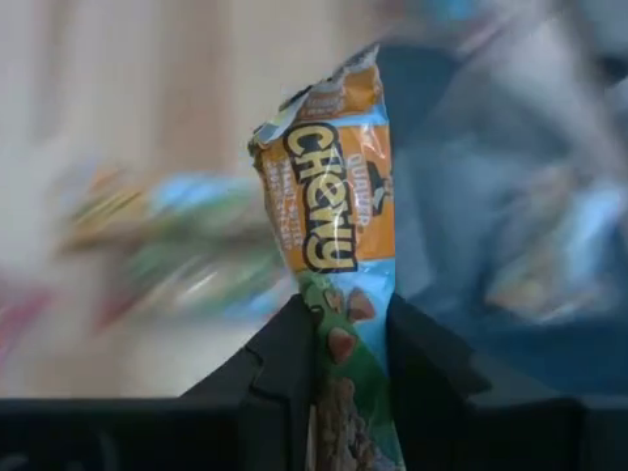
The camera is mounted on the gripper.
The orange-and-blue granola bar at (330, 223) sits 9 centimetres from the camera.
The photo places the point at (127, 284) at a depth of 18 centimetres.
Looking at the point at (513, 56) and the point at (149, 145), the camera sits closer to the point at (149, 145).
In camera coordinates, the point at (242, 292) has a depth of 20 centimetres.
